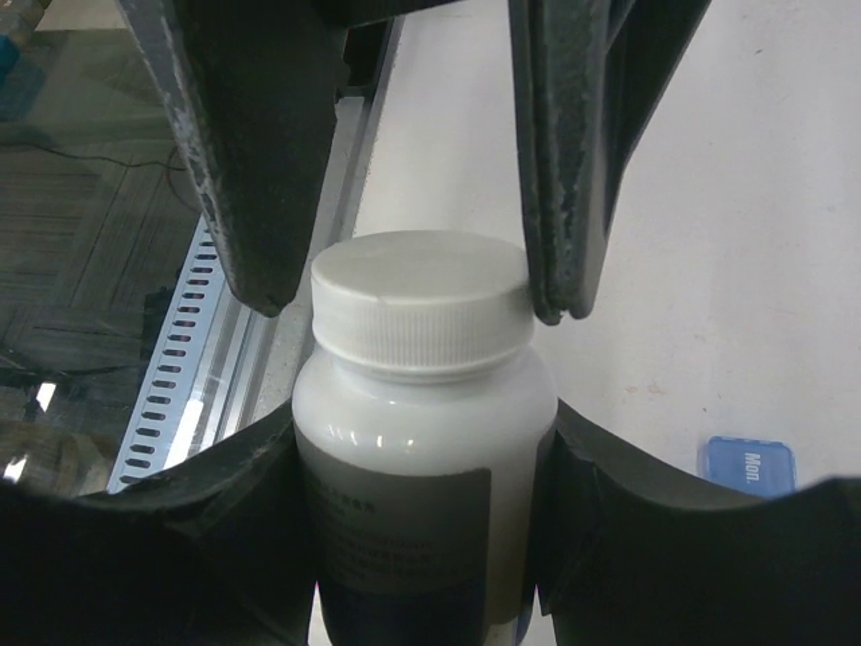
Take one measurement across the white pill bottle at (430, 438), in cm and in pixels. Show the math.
Real span ~ 4.6 cm
Opposite edges: (296, 438), (553, 438)
Apparent span = 553 - 296 = 257 px
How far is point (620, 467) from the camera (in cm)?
7.9
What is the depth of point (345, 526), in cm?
9.0
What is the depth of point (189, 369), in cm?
35.3
